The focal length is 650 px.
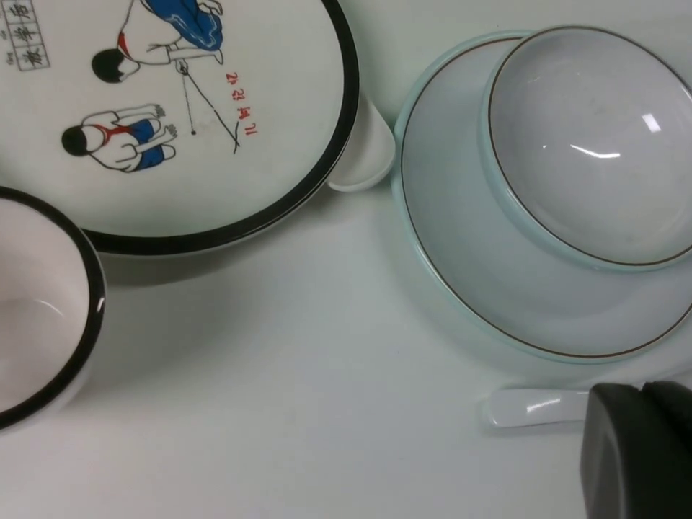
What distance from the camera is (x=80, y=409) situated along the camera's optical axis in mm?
272

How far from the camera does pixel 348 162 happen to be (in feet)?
1.023

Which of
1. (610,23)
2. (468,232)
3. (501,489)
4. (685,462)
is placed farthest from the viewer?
(610,23)

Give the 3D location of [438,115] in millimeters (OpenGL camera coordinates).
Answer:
(49, 76, -341)

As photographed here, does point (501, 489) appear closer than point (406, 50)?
Yes

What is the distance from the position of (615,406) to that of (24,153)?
27.5 cm

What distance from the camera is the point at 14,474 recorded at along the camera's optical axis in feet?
0.851

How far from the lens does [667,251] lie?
334 mm

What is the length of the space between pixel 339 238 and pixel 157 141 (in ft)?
0.314

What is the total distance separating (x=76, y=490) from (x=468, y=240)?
20.6 cm

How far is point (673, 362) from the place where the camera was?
341 millimetres

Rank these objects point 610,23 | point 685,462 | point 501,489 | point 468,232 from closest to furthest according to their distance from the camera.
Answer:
point 685,462, point 501,489, point 468,232, point 610,23

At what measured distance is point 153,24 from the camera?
0.329 metres

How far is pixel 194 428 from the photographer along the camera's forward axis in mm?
278

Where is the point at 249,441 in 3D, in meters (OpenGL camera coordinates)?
(-0.041, -0.078, -0.280)

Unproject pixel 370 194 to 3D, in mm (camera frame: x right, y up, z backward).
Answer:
(13, 34, -334)

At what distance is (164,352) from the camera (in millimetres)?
286

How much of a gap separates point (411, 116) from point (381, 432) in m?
0.156

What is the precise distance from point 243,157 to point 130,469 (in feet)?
0.480

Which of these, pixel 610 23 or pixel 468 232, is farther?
pixel 610 23

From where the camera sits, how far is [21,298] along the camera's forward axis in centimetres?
27.4

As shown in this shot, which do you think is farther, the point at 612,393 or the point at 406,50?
the point at 406,50

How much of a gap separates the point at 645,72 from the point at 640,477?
0.331 meters
